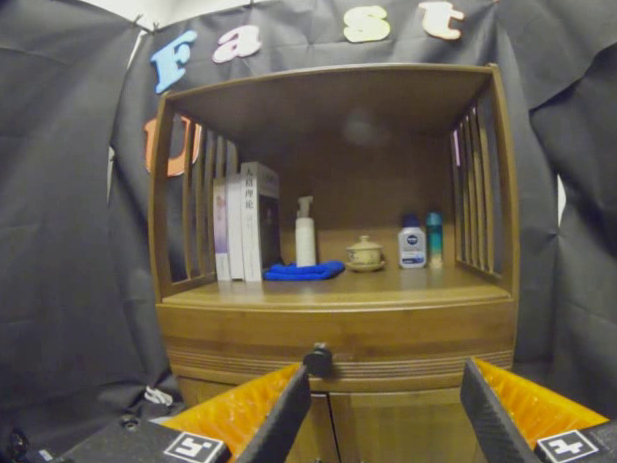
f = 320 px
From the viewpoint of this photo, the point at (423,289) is 461mm away.
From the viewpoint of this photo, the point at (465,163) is 554mm away.
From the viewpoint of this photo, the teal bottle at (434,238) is 678mm away.
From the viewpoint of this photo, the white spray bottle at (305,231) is 717mm away.
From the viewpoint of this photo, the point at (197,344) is 446mm away.
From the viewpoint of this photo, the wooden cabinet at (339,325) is 400mm away.
